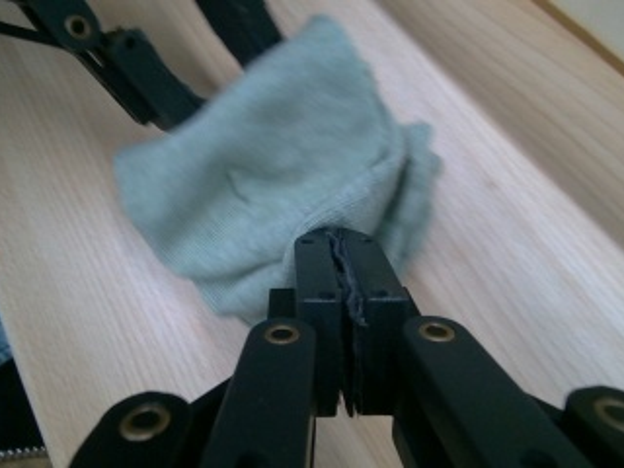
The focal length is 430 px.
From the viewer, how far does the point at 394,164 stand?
0.353ft

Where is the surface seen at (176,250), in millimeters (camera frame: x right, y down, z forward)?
(-35, 4, 108)

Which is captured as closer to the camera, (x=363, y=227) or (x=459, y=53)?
(x=363, y=227)

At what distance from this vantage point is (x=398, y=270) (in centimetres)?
12.8

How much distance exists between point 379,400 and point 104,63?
0.103 metres

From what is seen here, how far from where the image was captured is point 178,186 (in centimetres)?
10.3

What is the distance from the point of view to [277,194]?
10.6 centimetres

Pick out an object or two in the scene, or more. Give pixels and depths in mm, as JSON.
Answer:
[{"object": "cloth", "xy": [273, 166], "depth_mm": 107}]

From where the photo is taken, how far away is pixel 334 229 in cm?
9.8

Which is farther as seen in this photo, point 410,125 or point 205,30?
point 205,30

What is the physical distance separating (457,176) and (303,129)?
59 mm

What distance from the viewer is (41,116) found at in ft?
0.532

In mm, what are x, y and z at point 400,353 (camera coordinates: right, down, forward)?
(13, 18, 63)

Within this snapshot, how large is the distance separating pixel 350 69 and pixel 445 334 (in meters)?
0.071

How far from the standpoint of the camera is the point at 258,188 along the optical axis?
107mm

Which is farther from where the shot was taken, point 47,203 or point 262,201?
point 47,203

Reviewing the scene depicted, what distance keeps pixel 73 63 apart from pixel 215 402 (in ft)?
0.552

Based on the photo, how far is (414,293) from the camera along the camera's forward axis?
12.8 centimetres
